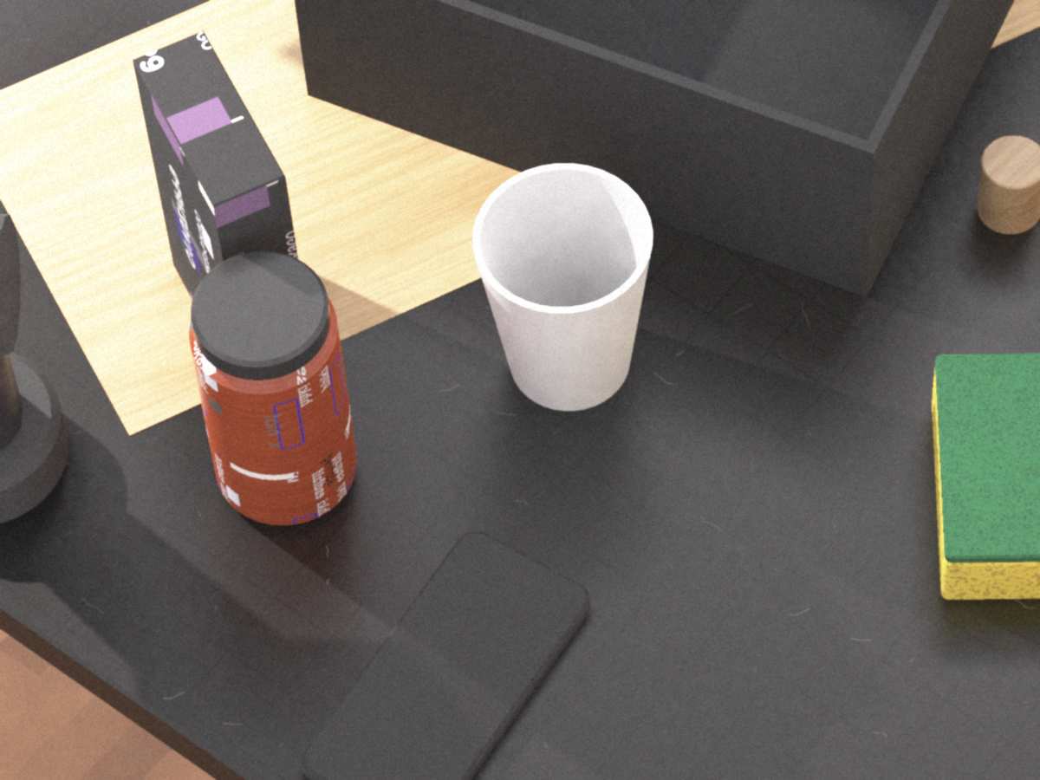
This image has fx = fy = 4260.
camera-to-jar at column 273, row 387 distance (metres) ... 1.88
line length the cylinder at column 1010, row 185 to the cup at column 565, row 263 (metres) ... 0.22
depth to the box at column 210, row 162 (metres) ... 1.89
